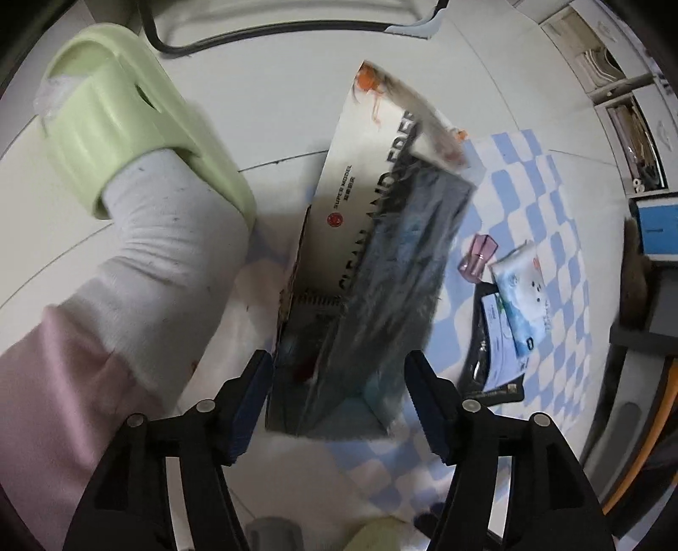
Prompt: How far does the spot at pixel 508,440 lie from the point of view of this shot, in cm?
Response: Approximately 6.1 cm.

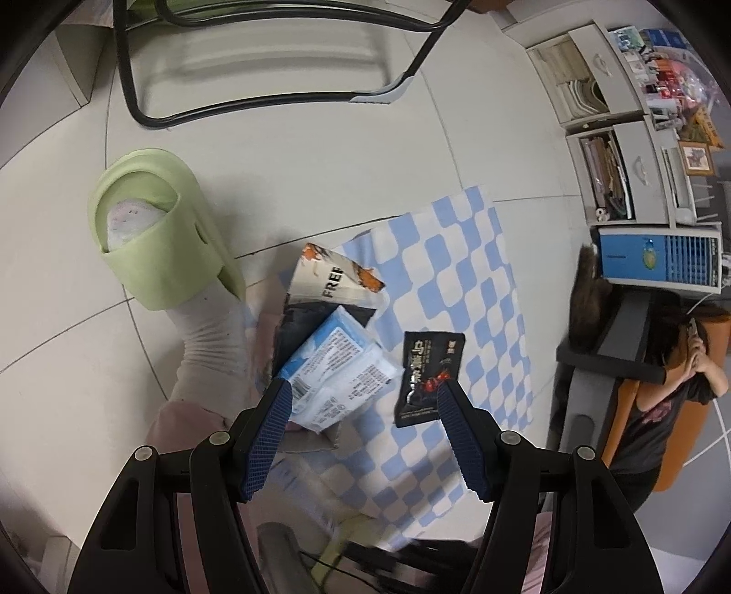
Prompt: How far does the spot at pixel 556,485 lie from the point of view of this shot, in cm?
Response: Approximately 6.4 cm.

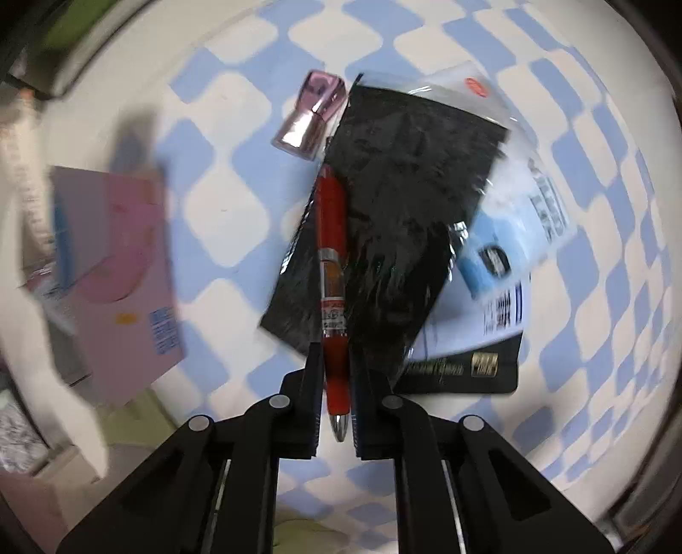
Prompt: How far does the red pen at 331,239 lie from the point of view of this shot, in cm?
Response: Approximately 13.0 cm.

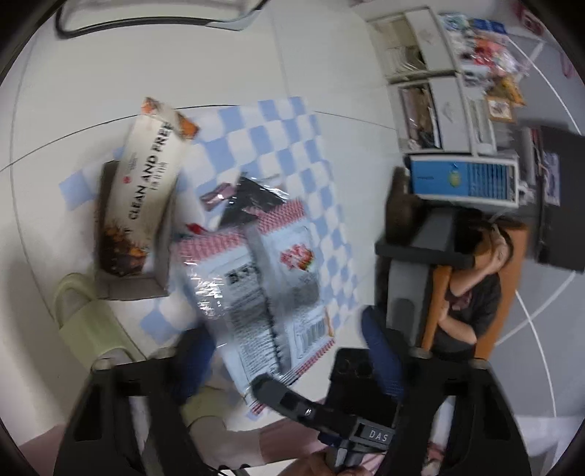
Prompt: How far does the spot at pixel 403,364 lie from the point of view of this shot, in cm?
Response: Approximately 7.4 cm.

